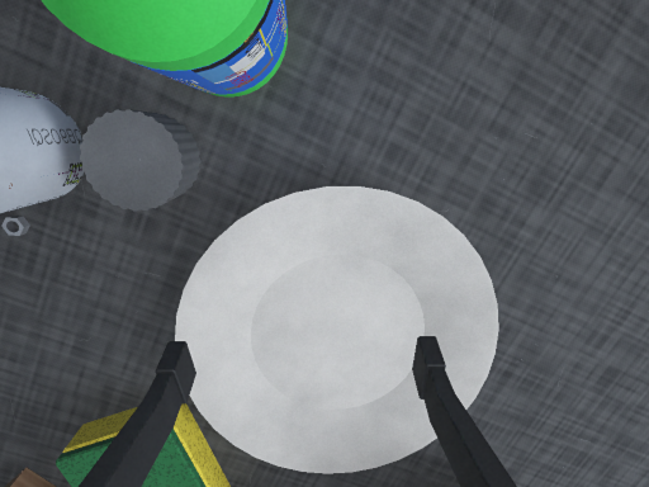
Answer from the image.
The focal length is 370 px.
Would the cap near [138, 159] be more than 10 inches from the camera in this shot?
No.
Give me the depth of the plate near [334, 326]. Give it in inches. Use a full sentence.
The camera's distance to the plate near [334, 326] comes out to 8.9 inches.
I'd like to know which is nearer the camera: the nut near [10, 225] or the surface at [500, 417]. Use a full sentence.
Looking at the nut near [10, 225] and the surface at [500, 417], what sits nearer the lens is the nut near [10, 225].
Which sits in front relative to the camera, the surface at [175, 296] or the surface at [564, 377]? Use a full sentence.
Of the surface at [175, 296] and the surface at [564, 377], the shallower in depth is the surface at [175, 296].
